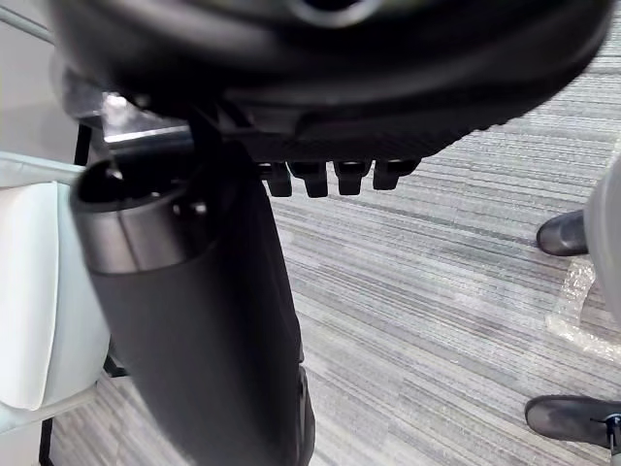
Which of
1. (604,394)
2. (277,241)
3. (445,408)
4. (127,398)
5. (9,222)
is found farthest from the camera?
(127,398)

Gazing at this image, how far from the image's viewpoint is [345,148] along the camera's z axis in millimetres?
68

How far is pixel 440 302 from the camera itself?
1.842ft

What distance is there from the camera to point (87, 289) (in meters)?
0.832

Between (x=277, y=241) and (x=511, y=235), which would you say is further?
(x=511, y=235)

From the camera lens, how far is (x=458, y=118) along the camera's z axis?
0.055m

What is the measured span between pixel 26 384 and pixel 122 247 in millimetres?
1123

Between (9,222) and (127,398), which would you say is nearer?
(9,222)

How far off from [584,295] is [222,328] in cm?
60.2

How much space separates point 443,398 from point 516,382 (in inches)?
5.03

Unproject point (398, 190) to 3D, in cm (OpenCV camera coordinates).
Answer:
(17.0, -9.6, 61.2)

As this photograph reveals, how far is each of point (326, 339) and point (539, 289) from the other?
42.8cm

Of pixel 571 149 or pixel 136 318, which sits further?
pixel 571 149

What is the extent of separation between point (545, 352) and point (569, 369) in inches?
1.49

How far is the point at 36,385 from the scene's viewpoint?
778 mm

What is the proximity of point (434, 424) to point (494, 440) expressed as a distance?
0.100 meters

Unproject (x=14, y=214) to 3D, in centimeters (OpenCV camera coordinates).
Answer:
(-81.5, -6.1, 76.8)

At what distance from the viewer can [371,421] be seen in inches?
24.43

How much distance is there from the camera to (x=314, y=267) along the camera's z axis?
0.711 m

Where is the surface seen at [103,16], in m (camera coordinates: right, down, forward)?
(-0.028, -0.029, 0.038)

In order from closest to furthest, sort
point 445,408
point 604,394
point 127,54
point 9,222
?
point 127,54 < point 604,394 < point 445,408 < point 9,222

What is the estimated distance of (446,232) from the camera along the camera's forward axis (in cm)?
56.0

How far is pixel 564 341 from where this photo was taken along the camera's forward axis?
0.468 meters
